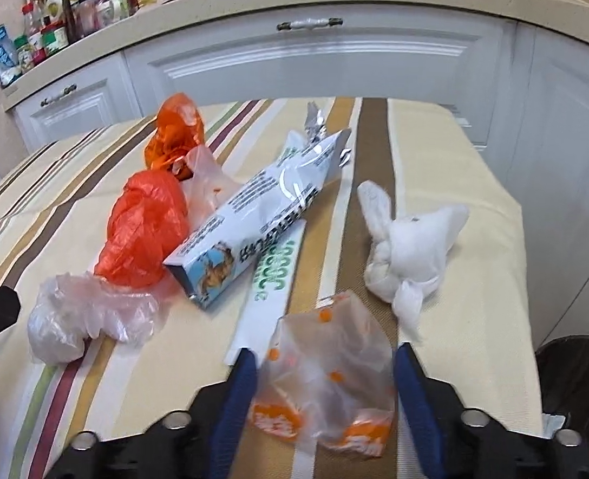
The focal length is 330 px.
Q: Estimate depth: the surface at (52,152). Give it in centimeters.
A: 47.1 centimeters
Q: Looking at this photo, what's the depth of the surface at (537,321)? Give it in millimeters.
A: 525 millimeters
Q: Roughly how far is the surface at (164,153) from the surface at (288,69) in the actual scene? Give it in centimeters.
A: 44.0 centimeters
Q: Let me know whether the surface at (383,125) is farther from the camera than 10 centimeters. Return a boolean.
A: true
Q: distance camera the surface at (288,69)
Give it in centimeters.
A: 59.0 centimeters
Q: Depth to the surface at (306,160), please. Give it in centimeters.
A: 18.5 centimeters
